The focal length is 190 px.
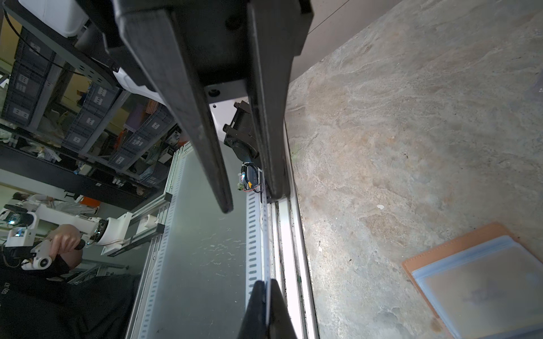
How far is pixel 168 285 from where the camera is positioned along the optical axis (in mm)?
516

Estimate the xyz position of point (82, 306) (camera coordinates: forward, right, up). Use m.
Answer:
(0.748, -0.706, -0.454)

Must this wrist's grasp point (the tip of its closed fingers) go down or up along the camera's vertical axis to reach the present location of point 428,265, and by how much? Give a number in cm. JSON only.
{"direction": "down", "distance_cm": 4.0}

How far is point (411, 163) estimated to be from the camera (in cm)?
28.3

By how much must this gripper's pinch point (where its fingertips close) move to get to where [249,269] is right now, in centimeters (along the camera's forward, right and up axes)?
(28.2, -2.2, -11.0)

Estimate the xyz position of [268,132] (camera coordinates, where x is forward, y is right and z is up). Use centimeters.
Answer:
(8.4, 0.3, 2.1)

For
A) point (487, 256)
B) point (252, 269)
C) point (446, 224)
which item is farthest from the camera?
point (252, 269)

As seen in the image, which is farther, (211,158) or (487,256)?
(487,256)

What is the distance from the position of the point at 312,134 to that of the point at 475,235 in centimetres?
29.3

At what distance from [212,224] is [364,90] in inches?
17.89

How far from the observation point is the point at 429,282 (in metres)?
0.216

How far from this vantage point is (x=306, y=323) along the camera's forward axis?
11.16 inches

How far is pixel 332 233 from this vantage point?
31.4cm

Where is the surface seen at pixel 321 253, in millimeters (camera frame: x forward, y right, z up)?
(311, 97, -108)

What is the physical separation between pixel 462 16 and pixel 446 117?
194 millimetres

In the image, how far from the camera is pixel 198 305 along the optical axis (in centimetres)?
42.4

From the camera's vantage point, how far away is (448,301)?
20.0 cm

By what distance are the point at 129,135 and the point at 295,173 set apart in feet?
8.006

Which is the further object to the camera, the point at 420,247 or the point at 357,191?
the point at 357,191

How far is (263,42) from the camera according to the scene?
0.240 ft

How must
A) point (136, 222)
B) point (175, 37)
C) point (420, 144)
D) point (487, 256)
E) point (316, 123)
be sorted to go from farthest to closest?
point (136, 222), point (316, 123), point (420, 144), point (487, 256), point (175, 37)

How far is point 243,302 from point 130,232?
675mm

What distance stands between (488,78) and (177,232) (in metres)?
0.723

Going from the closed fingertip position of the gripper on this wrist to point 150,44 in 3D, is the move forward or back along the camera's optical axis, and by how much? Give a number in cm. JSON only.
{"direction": "back", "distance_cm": 2.9}

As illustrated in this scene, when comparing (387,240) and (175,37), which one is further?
(387,240)

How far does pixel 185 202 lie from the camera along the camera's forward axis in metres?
0.638

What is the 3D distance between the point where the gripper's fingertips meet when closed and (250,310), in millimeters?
25
